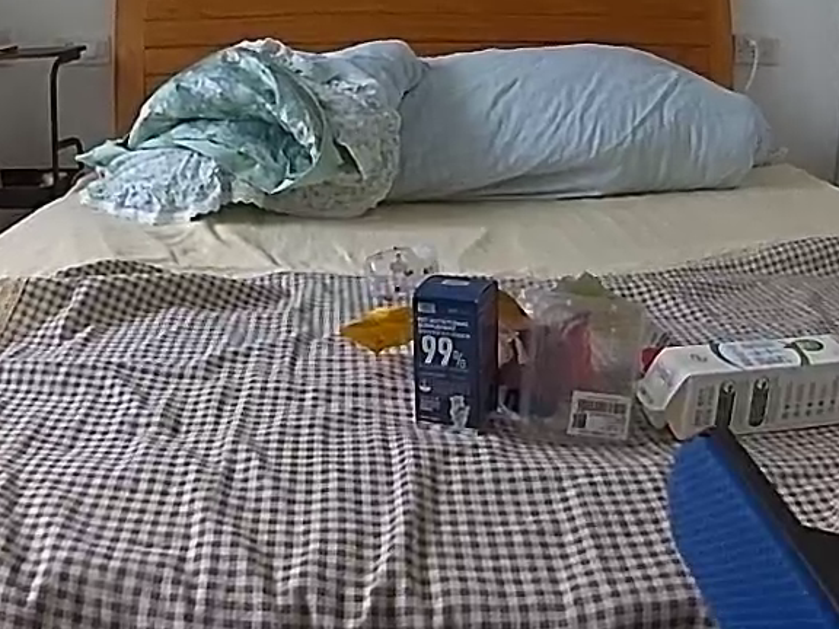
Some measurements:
Between the checked cloth and the blue pillow, the one more in the foreground is the checked cloth.
The real width of the crumpled quilt is roughly 30.9 centimetres.
Of the yellow wrapper and the dark blue box, the one farther from the camera is the yellow wrapper.
In camera coordinates, the crumpled quilt has a depth of 165.4 centimetres.
